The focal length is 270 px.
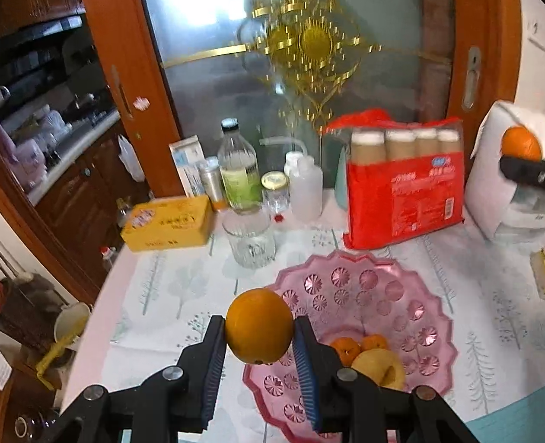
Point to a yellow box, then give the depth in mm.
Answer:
[166,222], 497 mm

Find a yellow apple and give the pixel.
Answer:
[380, 368]

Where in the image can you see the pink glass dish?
(421, 310)

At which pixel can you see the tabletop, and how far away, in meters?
(170, 293), 0.429 meters

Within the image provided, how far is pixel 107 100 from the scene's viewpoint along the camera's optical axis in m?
1.501

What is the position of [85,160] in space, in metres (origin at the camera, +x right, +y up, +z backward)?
(-1.024, 0.381, -1.188)

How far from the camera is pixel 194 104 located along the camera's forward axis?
20.15 inches

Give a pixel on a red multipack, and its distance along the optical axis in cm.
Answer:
(404, 197), 40.9 cm

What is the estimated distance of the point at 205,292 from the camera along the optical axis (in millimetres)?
426

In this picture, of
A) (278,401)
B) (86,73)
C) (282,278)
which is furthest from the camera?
(86,73)

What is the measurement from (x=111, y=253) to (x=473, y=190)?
1595mm

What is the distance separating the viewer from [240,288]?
1.406ft

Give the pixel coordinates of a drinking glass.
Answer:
[249,240]

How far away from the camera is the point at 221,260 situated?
1.558 feet

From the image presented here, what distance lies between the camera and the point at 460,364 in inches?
11.24

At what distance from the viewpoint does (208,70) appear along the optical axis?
466 millimetres

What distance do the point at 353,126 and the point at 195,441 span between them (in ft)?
1.676

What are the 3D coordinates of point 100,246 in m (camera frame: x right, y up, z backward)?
(-0.978, -0.118, -1.289)

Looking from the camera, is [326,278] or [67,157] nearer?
[326,278]

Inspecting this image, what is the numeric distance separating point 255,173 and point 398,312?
350mm

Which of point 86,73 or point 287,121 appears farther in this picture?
point 86,73

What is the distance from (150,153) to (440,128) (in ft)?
2.049

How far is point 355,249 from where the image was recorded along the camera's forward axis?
460 mm
